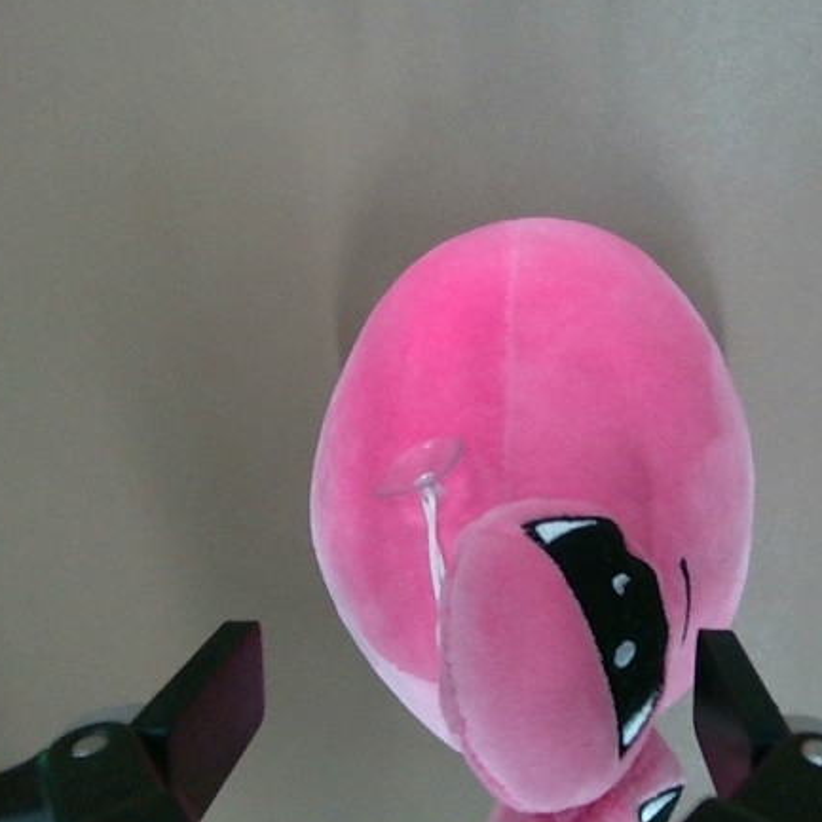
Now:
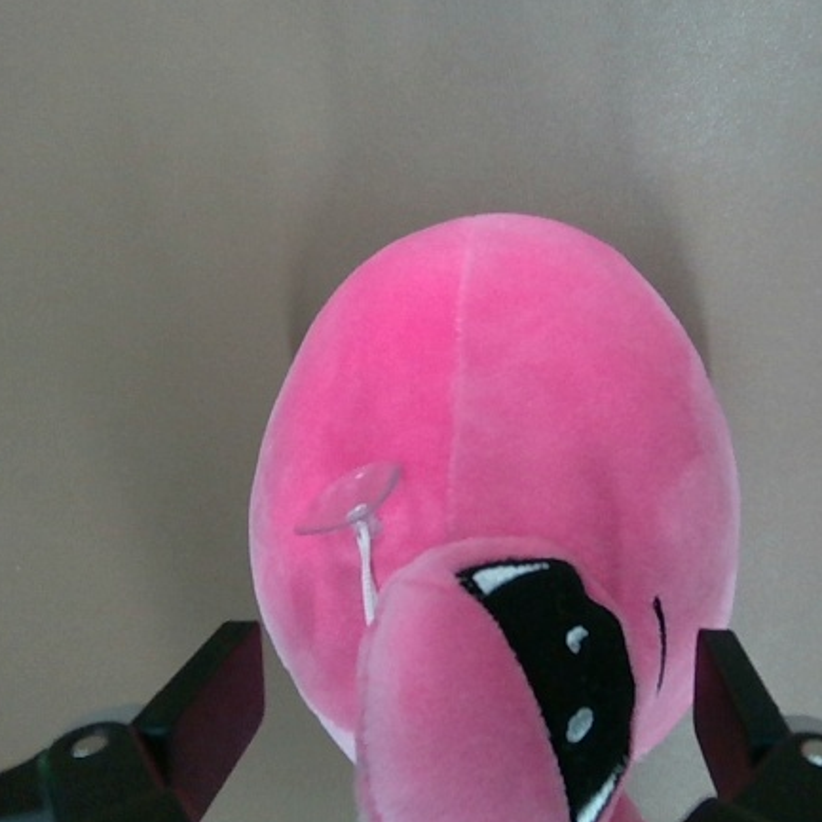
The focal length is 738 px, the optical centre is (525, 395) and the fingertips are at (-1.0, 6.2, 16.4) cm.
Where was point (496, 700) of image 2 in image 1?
[558, 627]
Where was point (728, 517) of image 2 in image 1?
[744, 491]
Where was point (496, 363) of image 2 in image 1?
[543, 351]
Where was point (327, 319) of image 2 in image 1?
[386, 312]
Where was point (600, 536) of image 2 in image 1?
[636, 502]
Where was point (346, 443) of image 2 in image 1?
[410, 420]
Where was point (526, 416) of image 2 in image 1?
[570, 398]
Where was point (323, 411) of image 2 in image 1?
[387, 392]
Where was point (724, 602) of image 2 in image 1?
[739, 570]
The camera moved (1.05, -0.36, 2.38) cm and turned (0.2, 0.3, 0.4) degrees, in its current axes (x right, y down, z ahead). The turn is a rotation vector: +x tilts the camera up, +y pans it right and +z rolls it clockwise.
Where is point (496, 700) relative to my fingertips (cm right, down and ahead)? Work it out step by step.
In image 1: (558, 627)
Lens distortion: small
Without the rotation = (558, 627) rotated by (-0.2, -0.3, -0.4) degrees = (556, 630)
Parallax in y = 630 − 700 = -70 px
Pixels from centre = 630 − 395 = 235 px
Depth = (focal length × move down − pixels from centre × move ahead) / parallax = (738 × (-0.36) − 235 × 2.38) / (-70) = (-265.68 − 559.3) / (-70) = -824.98 / (-70) = 11.8 cm
Right of the camera = (x − centre x) × depth / focal length = (496 − 525) × 11.8 / 738 = -0.5 cm
Down from the camera = (y − centre y) × depth / focal length = (700 − 395) × 11.8 / 738 = 4.9 cm
Offset = (right, down, depth) − fingertips = (-0.5, 4.9, 11.8) − (-1.0, 6.2, 16.4) = (0.5, -1.3, -4.6) cm
If I closed now, would that point be between the fingertips? maybe
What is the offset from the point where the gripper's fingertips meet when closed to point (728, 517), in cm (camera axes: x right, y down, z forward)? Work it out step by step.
In image 1: (744, 491)
Lens distortion: small
Without the rotation = (744, 491) rotated by (-0.2, -0.3, -0.4) degrees = (741, 492)
Parallax in y = 492 − 517 = -25 px
Pixels from centre = 492 − 395 = 97 px
Depth = (focal length × move down − pixels from centre × move ahead) / parallax = (738 × (-0.36) − 97 × 2.38) / (-25) = (-265.68 − 230.86) / (-25) = -496.54 / (-25) = 19.9 cm
Right of the camera = (x − centre x) × depth / focal length = (728 − 525) × 19.9 / 738 = 5.5 cm
Down from the camera = (y − centre y) × depth / focal length = (517 − 395) × 19.9 / 738 = 3.3 cm
Offset = (right, down, depth) − fingertips = (5.5, 3.3, 19.9) − (-1.0, 6.2, 16.4) = (6.5, -2.9, 3.5) cm
If I closed now, would that point be between the fingertips? no
